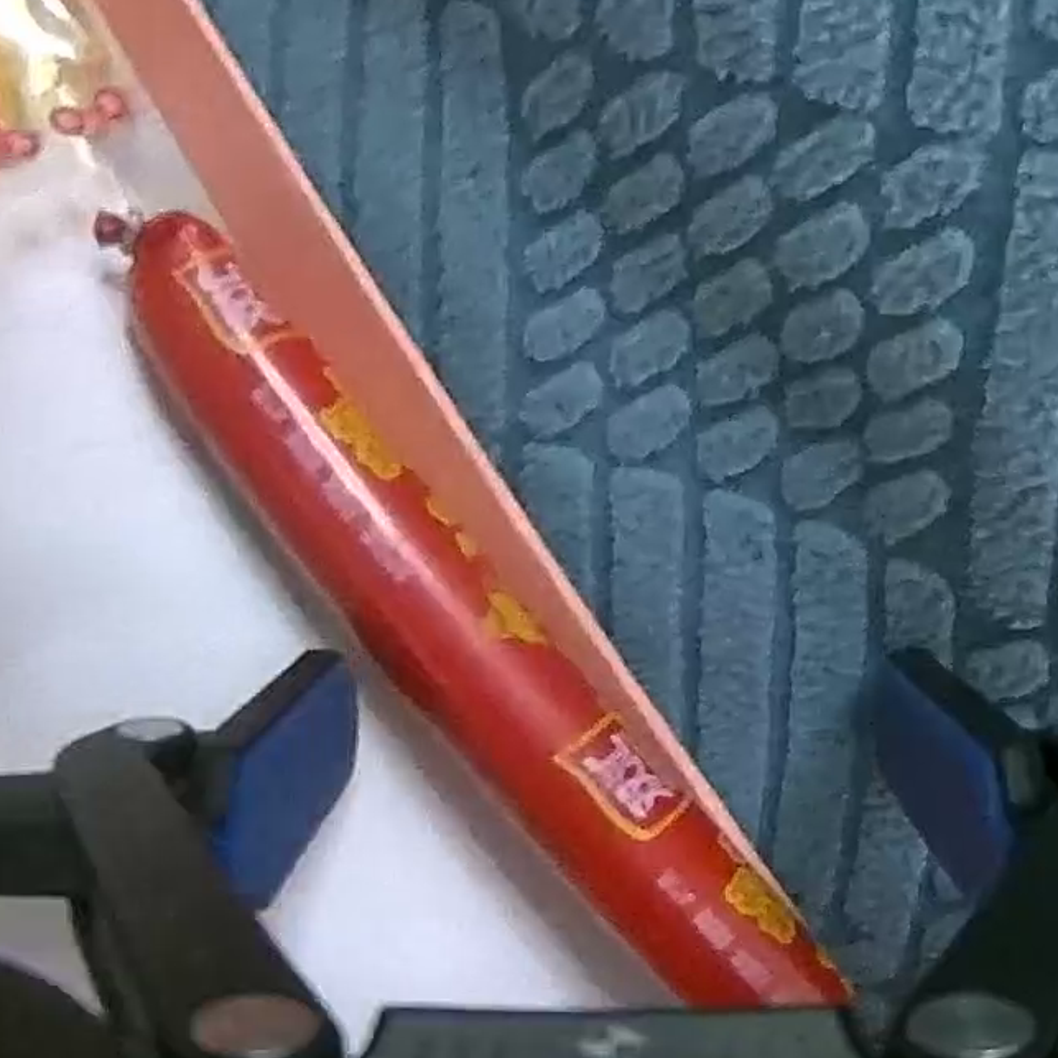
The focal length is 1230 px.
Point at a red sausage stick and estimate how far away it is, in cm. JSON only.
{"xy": [446, 632], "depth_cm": 14.9}
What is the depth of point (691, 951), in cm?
14.5
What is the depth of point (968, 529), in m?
0.135
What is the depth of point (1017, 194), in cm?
11.9
